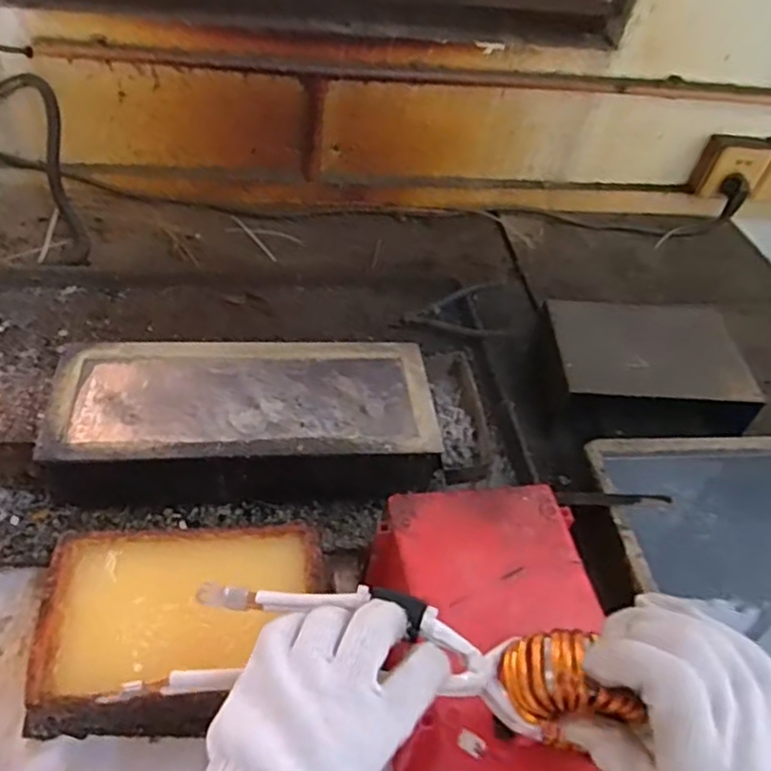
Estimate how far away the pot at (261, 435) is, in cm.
64.1
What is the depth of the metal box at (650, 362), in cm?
75.5
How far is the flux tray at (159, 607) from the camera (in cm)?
51.3
